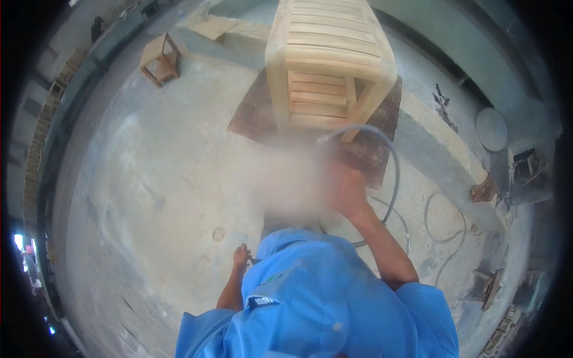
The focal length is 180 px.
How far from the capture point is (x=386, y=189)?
4.317ft

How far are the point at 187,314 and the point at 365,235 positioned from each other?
0.408 m

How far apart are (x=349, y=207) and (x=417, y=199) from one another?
1.476 metres

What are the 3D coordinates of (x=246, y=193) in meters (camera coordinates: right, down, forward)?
(-0.325, 0.104, 1.372)

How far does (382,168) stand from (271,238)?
1.790 ft

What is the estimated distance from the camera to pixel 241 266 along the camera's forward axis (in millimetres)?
552

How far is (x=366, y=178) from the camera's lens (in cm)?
72.9

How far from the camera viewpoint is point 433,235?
4.159 feet

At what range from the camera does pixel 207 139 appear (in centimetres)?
143.9

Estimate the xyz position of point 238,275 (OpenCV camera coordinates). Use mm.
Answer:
(-152, 292, 492)

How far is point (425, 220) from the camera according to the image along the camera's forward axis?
1.308 metres

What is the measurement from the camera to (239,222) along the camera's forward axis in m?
1.344

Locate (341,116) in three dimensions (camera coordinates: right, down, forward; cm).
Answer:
(19.7, -23.7, 63.7)

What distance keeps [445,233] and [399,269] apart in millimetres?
1665

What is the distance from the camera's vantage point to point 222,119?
1473 millimetres

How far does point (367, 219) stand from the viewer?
1.029 ft

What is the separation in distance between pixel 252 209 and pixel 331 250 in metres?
1.018

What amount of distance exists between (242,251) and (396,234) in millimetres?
1297
